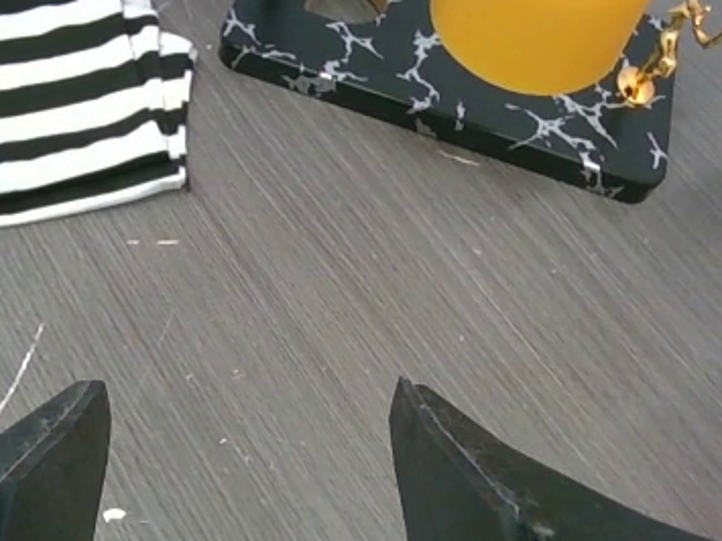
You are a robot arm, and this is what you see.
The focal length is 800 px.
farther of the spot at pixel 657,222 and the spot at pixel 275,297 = spot at pixel 657,222
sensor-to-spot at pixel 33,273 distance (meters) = 0.371
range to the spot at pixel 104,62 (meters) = 0.431
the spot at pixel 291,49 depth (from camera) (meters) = 0.454
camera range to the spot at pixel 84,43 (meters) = 0.436
